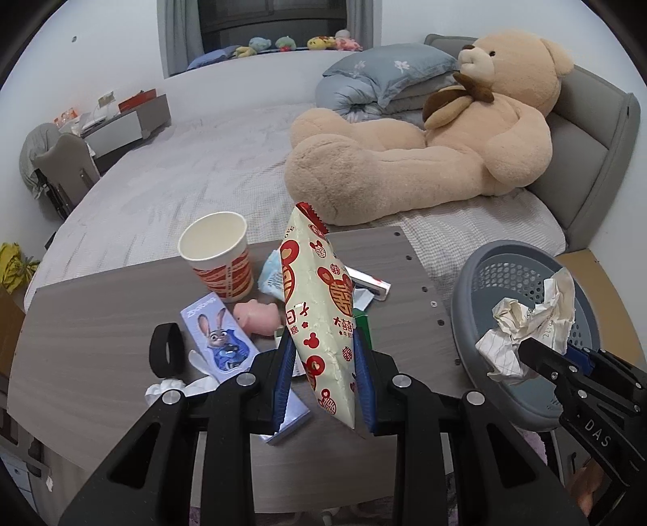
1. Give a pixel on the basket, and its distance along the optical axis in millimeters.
x=505, y=271, 314 millimetres
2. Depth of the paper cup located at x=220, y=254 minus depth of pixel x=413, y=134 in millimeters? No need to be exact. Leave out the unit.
-474
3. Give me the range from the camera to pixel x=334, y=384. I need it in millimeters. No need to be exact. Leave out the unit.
93
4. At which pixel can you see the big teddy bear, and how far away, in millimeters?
x=425, y=137, 704 millimetres
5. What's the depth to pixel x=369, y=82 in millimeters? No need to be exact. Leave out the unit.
815
